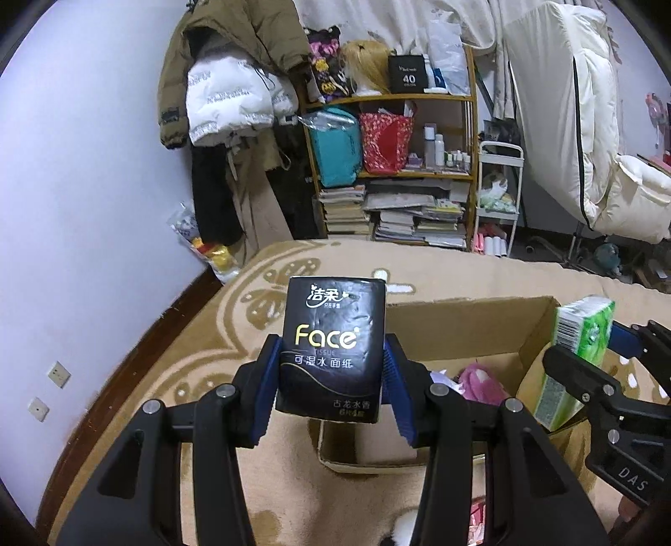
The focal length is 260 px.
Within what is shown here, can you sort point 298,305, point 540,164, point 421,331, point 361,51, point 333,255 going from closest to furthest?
point 298,305
point 421,331
point 333,255
point 540,164
point 361,51

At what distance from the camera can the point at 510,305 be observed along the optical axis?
0.22 m

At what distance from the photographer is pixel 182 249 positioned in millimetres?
1086

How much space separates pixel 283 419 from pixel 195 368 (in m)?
0.18

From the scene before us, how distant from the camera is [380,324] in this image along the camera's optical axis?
0.350 feet

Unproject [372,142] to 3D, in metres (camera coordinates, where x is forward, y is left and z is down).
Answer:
(0.915, -0.158, -0.516)

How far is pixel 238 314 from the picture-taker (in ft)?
1.42

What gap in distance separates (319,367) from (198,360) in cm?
34.3

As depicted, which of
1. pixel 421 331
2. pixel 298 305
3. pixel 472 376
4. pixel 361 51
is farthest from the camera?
pixel 361 51

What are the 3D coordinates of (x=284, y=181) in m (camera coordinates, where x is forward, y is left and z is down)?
(1.105, 0.216, -0.420)

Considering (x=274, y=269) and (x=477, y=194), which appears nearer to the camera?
(x=274, y=269)

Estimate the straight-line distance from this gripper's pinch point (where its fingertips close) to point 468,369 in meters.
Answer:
0.19

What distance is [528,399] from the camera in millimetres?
144

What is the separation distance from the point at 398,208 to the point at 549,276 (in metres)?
0.77

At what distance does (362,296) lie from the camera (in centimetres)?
11.0

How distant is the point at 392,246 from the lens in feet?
1.73

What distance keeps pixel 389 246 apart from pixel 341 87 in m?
0.75

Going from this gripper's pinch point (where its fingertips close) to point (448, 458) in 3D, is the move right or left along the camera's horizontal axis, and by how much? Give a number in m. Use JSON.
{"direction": "right", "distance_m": 0.030}

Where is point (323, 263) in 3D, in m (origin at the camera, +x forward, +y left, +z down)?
(0.515, 0.017, -0.022)

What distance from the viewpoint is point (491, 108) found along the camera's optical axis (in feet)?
2.75

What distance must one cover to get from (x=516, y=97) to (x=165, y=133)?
1325mm

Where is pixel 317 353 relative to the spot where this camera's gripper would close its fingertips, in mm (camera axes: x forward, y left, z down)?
(-26, 6, -2)

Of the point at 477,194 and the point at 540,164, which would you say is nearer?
the point at 540,164

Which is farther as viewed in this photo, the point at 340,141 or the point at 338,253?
the point at 340,141

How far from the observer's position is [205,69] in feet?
1.85

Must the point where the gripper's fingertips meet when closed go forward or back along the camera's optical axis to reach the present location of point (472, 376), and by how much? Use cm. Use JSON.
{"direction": "forward", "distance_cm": 8.4}

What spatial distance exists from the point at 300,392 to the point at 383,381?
0.04 metres
